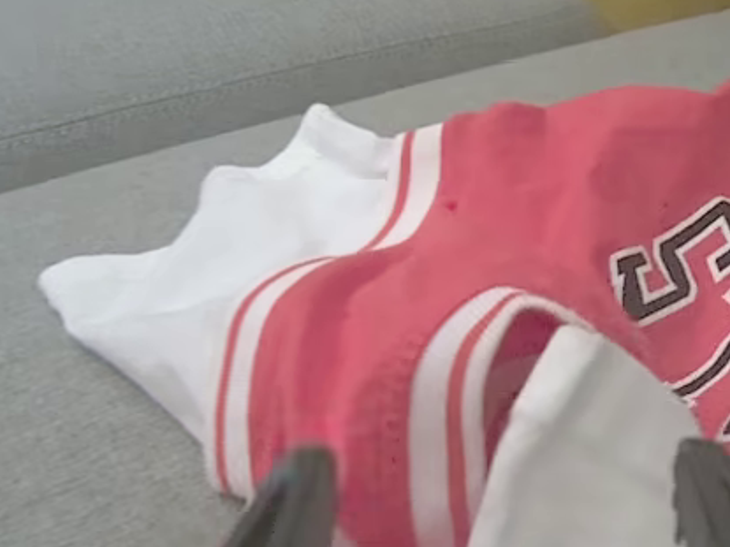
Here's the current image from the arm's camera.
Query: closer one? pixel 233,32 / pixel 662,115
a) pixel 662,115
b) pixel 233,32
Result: a)
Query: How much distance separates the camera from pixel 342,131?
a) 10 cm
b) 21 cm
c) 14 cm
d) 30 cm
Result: d)
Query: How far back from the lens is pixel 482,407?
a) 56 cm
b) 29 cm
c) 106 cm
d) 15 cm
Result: d)
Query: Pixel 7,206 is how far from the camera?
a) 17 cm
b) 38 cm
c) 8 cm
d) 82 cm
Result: b)
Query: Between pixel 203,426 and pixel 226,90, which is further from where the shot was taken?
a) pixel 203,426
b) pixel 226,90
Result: b)
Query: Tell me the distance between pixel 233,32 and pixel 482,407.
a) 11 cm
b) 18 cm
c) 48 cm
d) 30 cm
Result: c)
